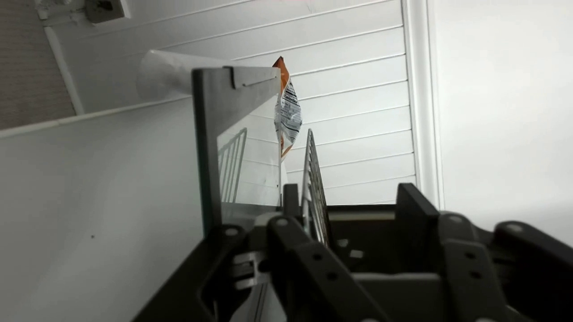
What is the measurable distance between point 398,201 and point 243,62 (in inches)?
38.55

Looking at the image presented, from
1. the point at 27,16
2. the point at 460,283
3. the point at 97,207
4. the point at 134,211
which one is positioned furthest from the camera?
the point at 27,16

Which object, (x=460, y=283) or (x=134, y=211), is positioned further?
(x=134, y=211)

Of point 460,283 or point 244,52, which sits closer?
point 460,283

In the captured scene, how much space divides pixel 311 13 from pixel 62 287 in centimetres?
104.2

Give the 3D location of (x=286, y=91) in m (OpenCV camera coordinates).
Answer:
(-0.004, -0.105, 0.474)

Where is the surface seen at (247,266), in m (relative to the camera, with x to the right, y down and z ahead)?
(-0.015, 0.036, 0.116)

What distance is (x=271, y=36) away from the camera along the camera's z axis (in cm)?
103.7

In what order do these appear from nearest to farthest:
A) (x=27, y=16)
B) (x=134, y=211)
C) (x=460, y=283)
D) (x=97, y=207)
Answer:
(x=460, y=283), (x=97, y=207), (x=134, y=211), (x=27, y=16)

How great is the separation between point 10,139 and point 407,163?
3.781 ft

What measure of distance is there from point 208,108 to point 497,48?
117.3 centimetres

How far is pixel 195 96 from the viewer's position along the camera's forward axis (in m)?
0.109

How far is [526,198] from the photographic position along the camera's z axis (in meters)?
1.156

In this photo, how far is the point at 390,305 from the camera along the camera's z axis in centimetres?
8.5

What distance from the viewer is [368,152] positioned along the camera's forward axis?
3.750 ft

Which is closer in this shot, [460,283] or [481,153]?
[460,283]

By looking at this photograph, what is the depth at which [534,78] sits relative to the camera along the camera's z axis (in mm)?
1035

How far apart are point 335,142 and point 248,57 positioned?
405mm

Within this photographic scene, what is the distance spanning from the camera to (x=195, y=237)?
0.729 feet

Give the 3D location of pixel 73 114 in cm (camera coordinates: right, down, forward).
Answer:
(-71.5, -16.2, 109.0)

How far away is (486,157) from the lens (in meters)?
1.119

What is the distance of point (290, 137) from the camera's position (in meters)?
0.482

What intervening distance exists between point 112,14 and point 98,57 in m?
0.149
